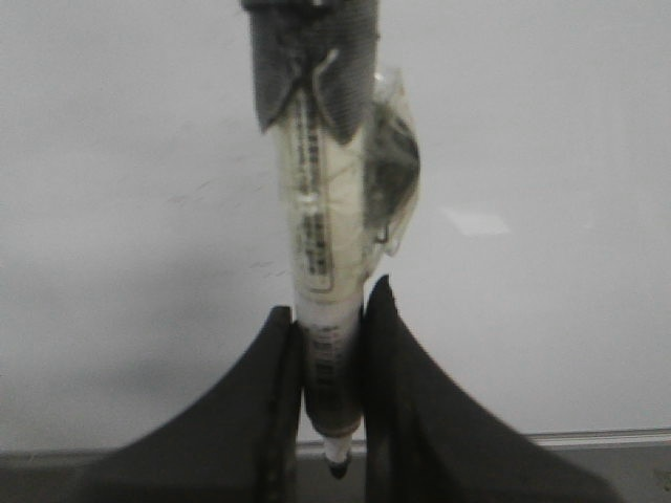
Give me the depth of the spot at (290, 446). Roughly is fine. Tell me briefly.
=> 3 in, roughly.
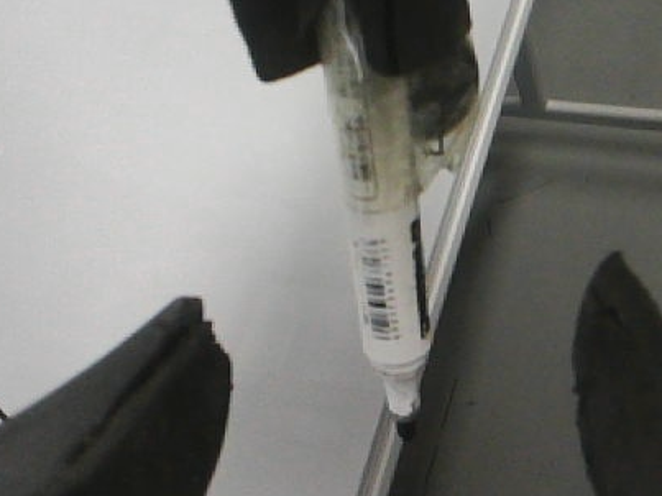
Give me the depth of the spot at (631, 309). Roughly is fine. Tell me briefly.
=> 4 in, roughly.
